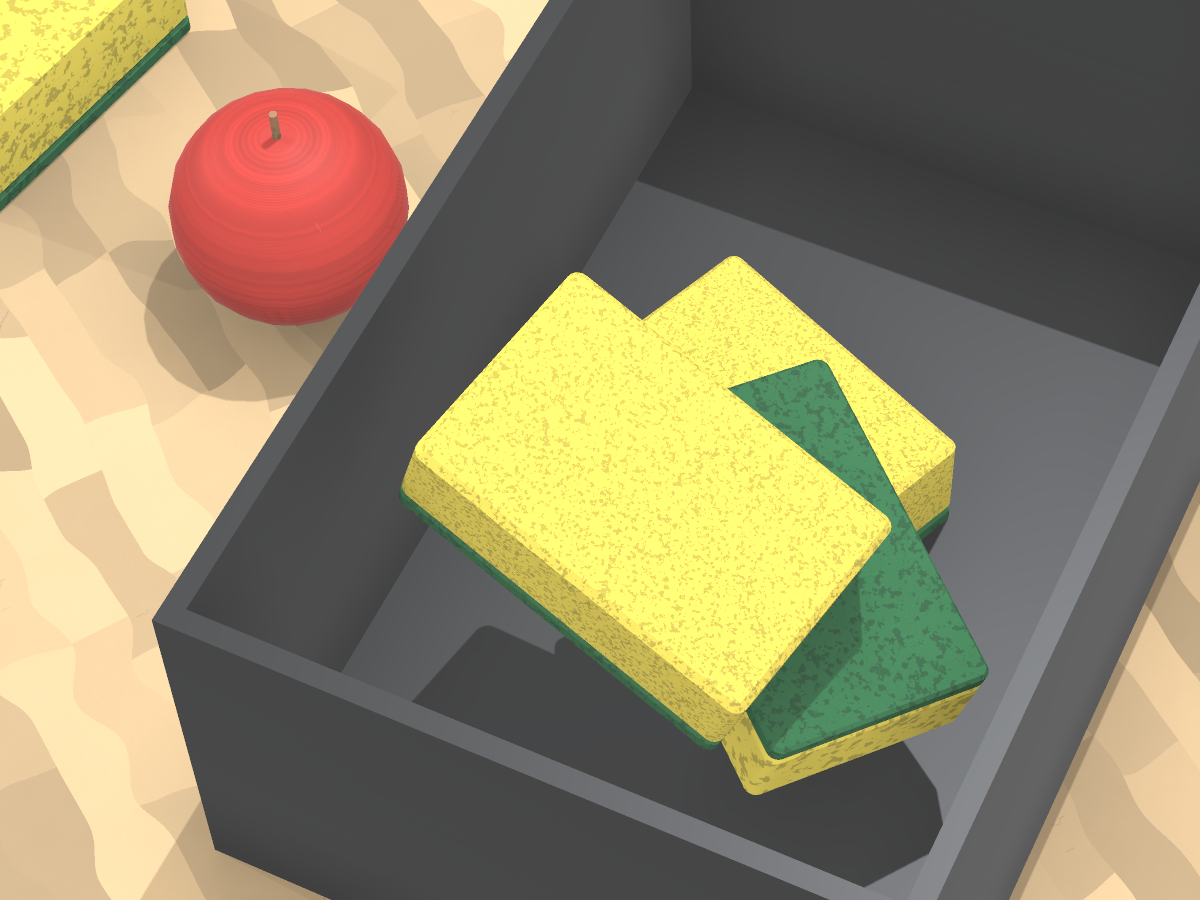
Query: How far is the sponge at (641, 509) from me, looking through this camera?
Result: roughly 0.832 m
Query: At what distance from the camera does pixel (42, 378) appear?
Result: roughly 1.001 m
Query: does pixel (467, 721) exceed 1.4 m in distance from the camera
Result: nope
